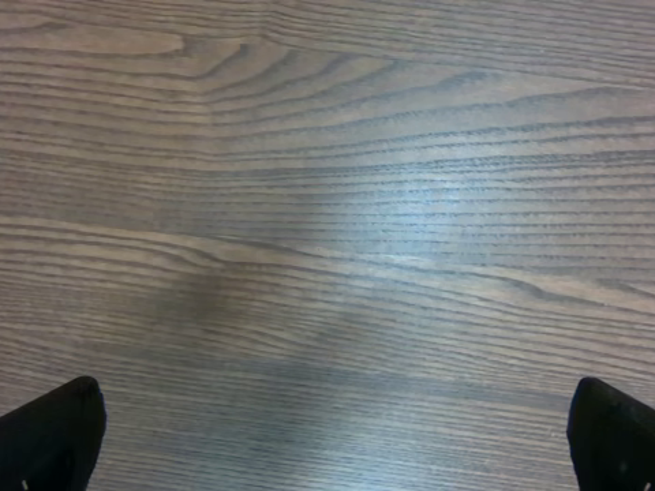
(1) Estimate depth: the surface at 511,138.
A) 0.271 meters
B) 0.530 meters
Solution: A)
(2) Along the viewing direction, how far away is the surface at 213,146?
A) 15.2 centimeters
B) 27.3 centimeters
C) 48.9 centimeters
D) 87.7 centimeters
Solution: B)
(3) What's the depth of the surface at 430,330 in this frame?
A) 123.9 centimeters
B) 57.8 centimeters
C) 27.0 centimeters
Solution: C)
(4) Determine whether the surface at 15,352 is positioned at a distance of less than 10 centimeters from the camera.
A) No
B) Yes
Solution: A)
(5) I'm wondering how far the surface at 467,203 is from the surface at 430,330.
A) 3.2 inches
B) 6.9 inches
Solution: A)
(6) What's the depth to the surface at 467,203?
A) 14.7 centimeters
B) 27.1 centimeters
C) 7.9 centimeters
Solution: B)
